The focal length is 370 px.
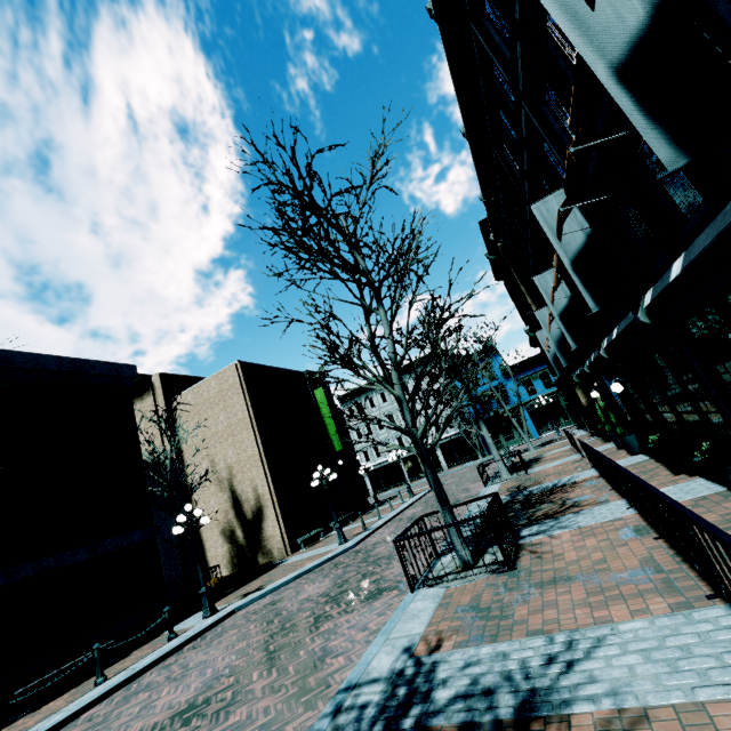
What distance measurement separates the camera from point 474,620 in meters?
5.32

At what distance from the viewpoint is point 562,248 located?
8094mm

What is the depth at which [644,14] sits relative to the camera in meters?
3.44

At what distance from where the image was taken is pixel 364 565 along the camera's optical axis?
11.7 meters

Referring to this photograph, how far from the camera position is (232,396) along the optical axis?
22.8 m

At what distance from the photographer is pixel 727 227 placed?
4027 mm

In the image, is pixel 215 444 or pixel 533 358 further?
pixel 533 358

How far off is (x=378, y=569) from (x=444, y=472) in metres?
31.1

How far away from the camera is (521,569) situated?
6.50 meters

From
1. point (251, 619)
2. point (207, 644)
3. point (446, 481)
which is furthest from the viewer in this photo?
point (446, 481)

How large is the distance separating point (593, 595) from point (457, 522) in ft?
8.29

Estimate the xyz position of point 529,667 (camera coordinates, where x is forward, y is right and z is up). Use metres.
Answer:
(3.84, 1.72, -3.17)

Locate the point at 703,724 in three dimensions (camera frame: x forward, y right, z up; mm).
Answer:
(2629, 2428, -2584)

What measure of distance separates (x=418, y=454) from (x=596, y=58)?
6544 millimetres

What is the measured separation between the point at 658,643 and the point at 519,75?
417 inches

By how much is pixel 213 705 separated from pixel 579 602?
6.01 metres

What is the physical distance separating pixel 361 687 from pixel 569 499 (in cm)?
767

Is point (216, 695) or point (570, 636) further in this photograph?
point (216, 695)

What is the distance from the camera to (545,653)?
396 cm

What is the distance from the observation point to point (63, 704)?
28.7ft

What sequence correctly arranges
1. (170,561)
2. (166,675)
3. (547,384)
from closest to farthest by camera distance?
(166,675) < (170,561) < (547,384)

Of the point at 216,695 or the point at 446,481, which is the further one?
the point at 446,481

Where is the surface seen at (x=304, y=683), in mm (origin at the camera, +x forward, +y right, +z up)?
(5617, -939, -4889)
